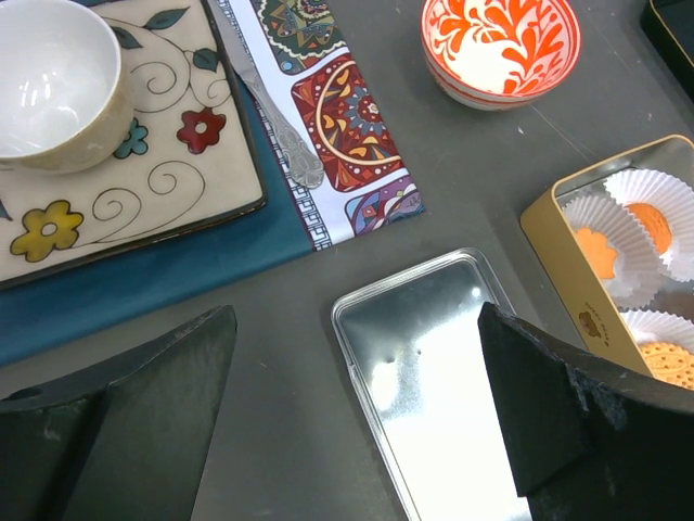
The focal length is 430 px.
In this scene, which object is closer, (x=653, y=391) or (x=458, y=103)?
(x=653, y=391)

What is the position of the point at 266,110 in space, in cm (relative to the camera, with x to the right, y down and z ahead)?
(-6.9, -12.0, 33.7)

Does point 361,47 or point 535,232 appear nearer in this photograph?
point 535,232

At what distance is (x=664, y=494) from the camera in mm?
62

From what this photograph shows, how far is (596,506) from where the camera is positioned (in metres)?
0.077

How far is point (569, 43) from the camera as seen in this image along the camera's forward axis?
30.1cm

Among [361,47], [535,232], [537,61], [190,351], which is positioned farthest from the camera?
[361,47]

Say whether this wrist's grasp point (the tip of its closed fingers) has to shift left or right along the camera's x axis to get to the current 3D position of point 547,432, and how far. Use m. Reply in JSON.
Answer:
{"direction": "right", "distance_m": 0.044}

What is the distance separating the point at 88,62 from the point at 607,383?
14.29 inches

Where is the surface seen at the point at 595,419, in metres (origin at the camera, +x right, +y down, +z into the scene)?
(0.044, 0.029, 0.076)

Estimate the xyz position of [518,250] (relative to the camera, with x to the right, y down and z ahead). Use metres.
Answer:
(0.124, -0.008, 0.314)

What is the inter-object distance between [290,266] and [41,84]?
0.724 ft

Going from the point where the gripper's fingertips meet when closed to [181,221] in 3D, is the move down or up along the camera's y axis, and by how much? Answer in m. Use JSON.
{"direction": "up", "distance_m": 0.047}

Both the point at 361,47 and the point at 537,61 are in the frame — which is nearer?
the point at 537,61

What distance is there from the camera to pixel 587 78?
358 millimetres

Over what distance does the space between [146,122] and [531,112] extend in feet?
1.006

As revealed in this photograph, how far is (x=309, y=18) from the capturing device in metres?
0.358

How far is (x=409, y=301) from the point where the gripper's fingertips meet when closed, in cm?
15.5

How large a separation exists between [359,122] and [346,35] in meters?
0.093

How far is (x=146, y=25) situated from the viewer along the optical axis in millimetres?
340

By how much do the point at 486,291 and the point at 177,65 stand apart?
0.294 metres

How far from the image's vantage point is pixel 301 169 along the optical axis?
0.322 m

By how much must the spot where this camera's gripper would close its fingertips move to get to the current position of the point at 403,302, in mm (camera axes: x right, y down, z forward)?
(35, 10, 150)

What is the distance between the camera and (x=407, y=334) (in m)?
0.293

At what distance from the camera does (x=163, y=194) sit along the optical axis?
303 millimetres

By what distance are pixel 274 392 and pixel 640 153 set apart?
300 mm

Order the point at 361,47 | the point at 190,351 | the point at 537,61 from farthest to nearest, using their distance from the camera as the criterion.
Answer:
the point at 361,47
the point at 537,61
the point at 190,351
